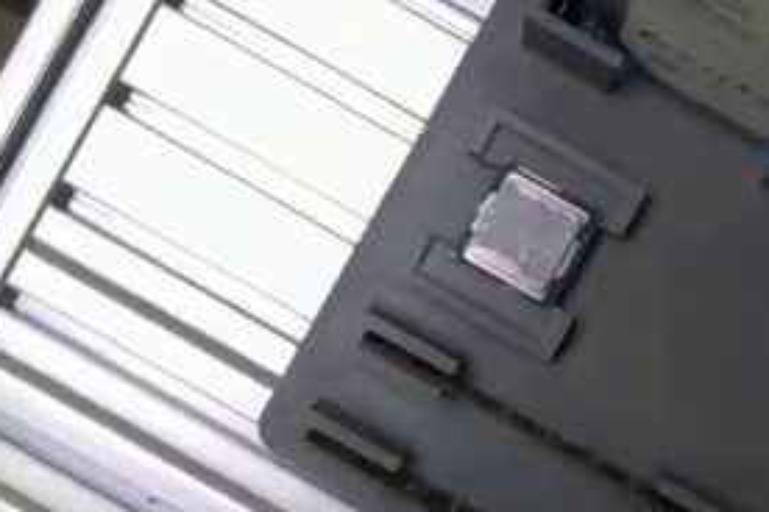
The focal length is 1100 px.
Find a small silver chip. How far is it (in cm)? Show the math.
Location: (527, 229)
Edges: (478, 206), (574, 262)
Apparent size = √((574 - 478)² + (262 - 206)²) = 111 px
Physical size ≈ 3.6 cm
Distance = focal length × physical size / apparent size = 1100 × 3.6 / 111 = 35.7 cm
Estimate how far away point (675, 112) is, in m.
0.366
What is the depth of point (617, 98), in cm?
36.5
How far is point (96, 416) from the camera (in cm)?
37.6
